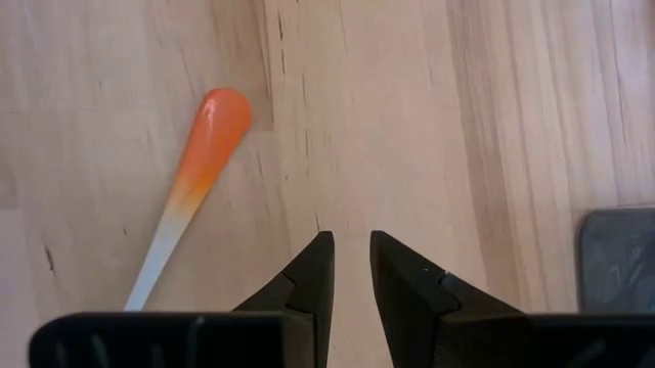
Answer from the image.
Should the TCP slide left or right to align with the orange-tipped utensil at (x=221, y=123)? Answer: Left.
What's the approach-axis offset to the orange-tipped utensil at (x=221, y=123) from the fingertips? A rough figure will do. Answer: 0.04 m.
